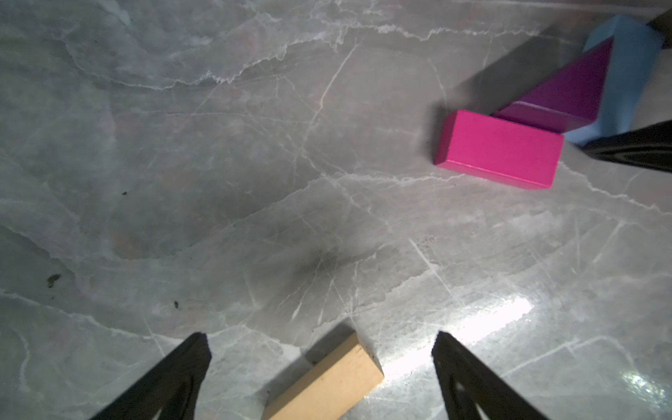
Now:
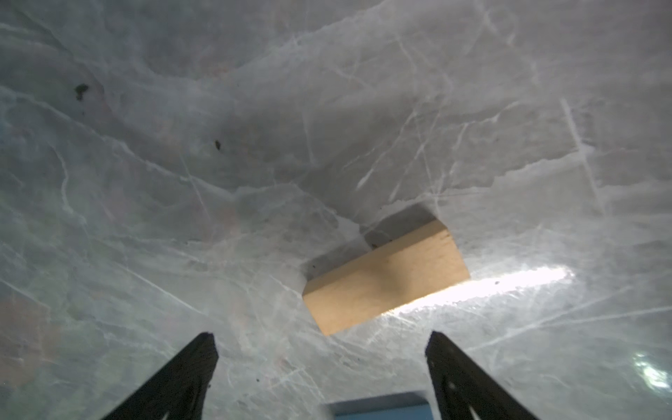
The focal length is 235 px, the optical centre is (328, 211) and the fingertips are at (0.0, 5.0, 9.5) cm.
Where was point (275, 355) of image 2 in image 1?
out of view
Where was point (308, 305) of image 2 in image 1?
out of view
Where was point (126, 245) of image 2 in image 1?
[85, 413]
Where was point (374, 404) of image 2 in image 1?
out of view
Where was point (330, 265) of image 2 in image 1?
[282, 387]
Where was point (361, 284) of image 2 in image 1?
[306, 403]
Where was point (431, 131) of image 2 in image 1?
[335, 269]
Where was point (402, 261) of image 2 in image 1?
[333, 376]
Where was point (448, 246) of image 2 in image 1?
[363, 357]
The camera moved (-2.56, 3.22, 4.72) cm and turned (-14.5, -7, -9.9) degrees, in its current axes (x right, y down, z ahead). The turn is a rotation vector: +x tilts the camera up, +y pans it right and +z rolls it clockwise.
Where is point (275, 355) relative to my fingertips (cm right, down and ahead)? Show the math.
Match in image 1: out of view, so can't triangulate
Depth by eye ≈ 14.8 cm
Right of the camera ≈ -3.3 cm
Down from the camera ≈ 8.5 cm
Offset = (right, down, depth) - fingertips = (-3.3, 8.5, 14.8) - (0.0, 5.0, 9.5) = (-3.3, 3.5, 5.3) cm
Would the fingertips close on that exact spot? no
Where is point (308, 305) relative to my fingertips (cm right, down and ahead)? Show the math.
Match in image 1: out of view, so can't triangulate
Depth by eye ≈ 12.0 cm
Right of the camera ≈ -1.0 cm
Down from the camera ≈ 4.5 cm
Offset = (right, down, depth) - fingertips = (-1.0, 4.5, 12.0) - (0.0, 5.0, 9.5) = (-1.0, -0.5, 2.5) cm
Would the fingertips close on that exact spot? no
